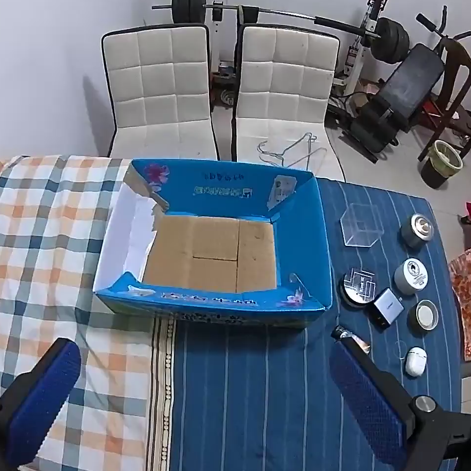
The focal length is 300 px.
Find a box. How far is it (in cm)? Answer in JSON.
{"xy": [225, 241], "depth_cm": 56.5}
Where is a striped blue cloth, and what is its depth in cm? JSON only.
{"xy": [263, 423], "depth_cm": 41.8}
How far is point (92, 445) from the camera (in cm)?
39.5
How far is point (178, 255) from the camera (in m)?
0.552
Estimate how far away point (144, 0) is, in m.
1.463
